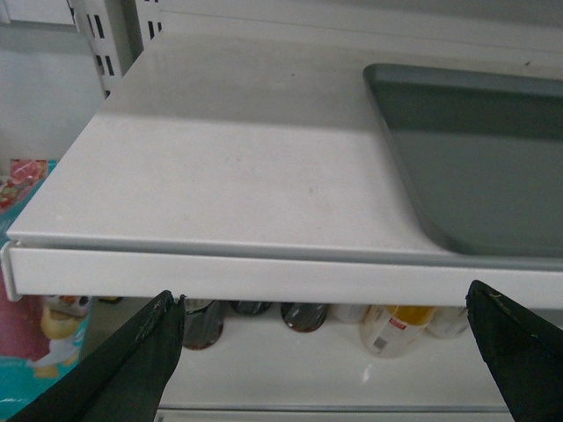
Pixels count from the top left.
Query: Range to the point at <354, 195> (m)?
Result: 0.256
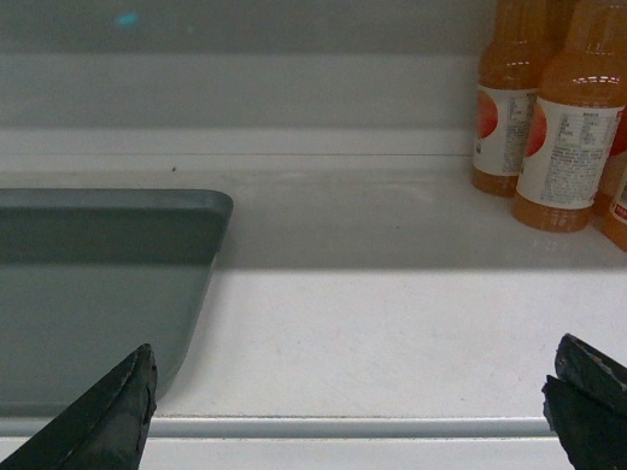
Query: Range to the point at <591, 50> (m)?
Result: 0.371
